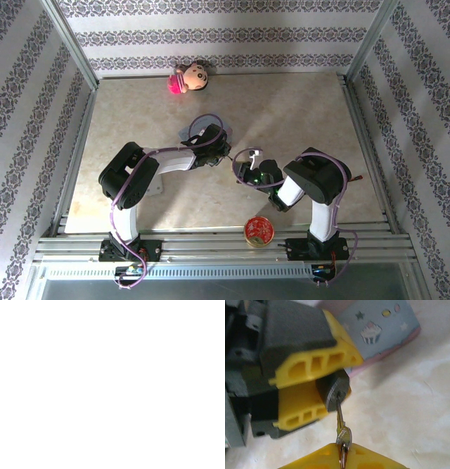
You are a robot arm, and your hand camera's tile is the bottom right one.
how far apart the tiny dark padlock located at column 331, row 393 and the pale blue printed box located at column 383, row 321 Estimated: 7.1 centimetres.
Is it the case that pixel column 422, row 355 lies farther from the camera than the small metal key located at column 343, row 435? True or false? true
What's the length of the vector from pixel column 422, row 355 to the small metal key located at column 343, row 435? It's about 8.9 centimetres.
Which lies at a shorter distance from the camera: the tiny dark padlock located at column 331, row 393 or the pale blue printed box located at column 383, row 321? I'd say the tiny dark padlock.
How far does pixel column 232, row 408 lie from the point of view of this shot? The camera is 8.6 centimetres from pixel column 232, row 408.
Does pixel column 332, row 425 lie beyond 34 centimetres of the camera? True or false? false
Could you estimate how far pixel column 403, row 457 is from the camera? It's roughly 10.1 centimetres from the lens.
